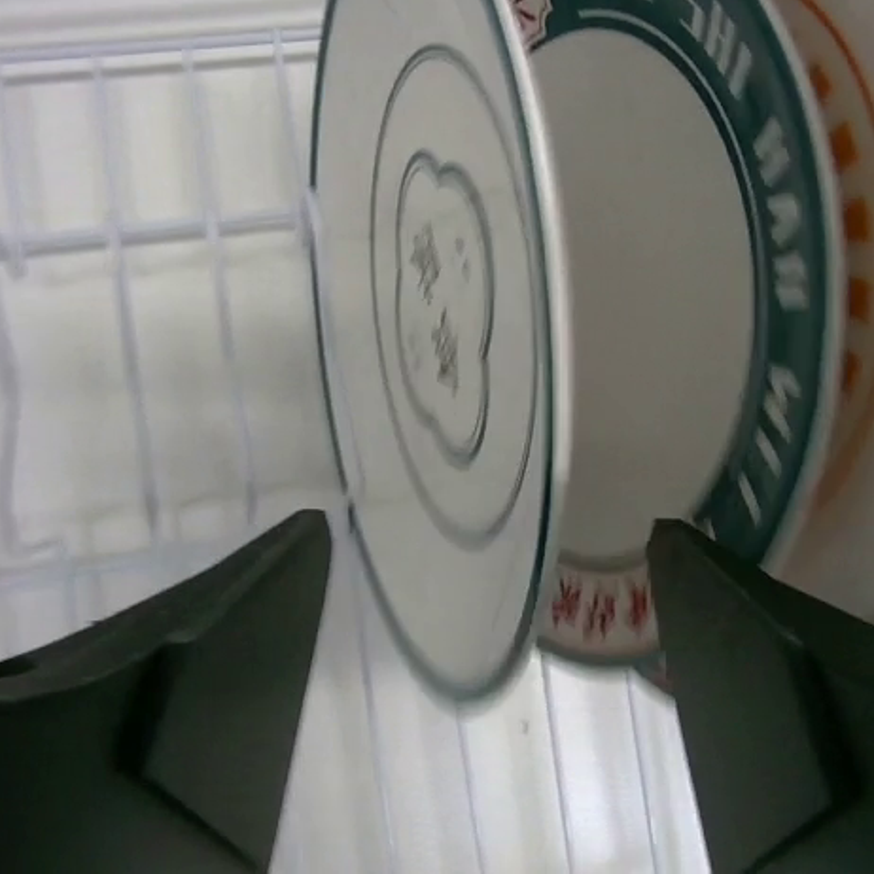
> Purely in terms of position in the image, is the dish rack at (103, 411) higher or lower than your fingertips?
Higher.
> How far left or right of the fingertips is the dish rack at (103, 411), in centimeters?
13.5 cm left.
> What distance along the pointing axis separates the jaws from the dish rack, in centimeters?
9.5 cm.
